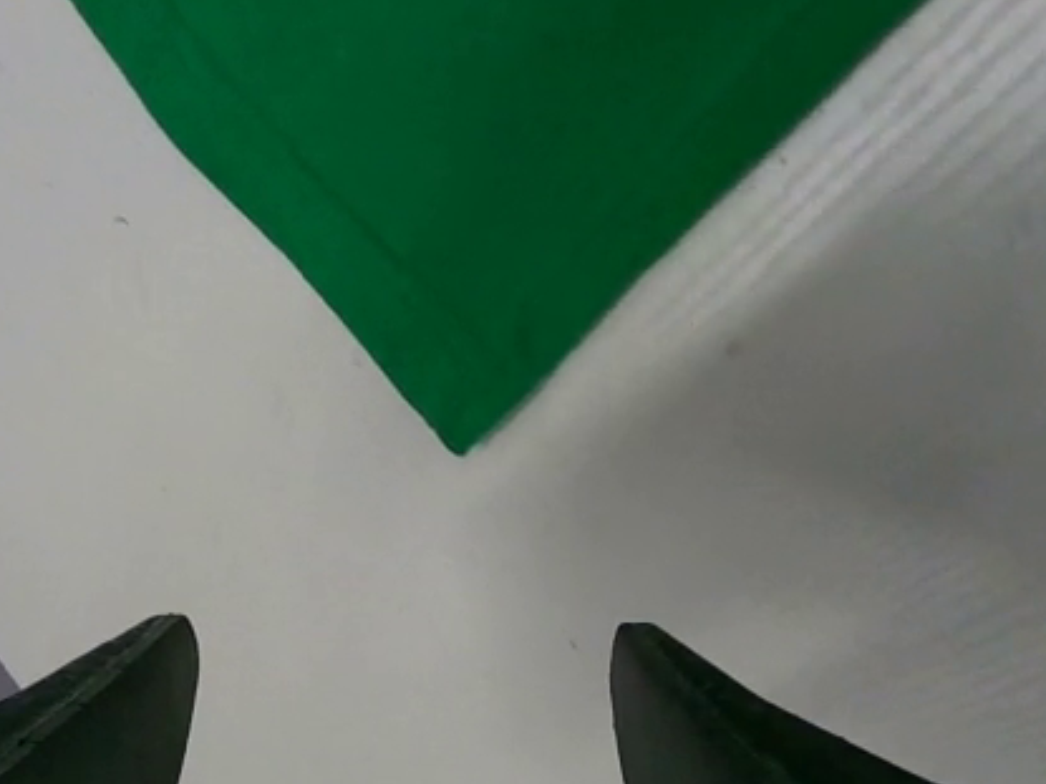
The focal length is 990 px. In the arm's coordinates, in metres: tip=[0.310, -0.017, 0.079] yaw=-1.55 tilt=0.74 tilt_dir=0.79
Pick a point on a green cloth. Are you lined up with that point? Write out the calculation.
Green cloth: at (475, 109)
Going straight down, the gripper lands at: (587, 512)
Offset right in the picture ≈ -0.024 m
Offset up in the picture ≈ 0.076 m
Picture right, in the arm's axes = (cos(yaw), sin(yaw)) = (cos(-1.55), sin(-1.55)) = (0.021, -1.000)
Picture up, in the arm's axes = (-sin(yaw), cos(yaw)) = (1.000, 0.021)
Move = offset right × picture right + offset up × picture up = -0.024 × (0.021, -1.000) + 0.076 × (1.000, 0.021) = (0.075, 0.026) m
Goal = tip + move = (0.310, -0.017) + (0.075, 0.026) = (0.385, 0.009) m
Length of the move = √(0.075² + 0.026²) = 0.079 m
Lined up (within 0.02 m)? 0.079 ≥ 0.02, so no
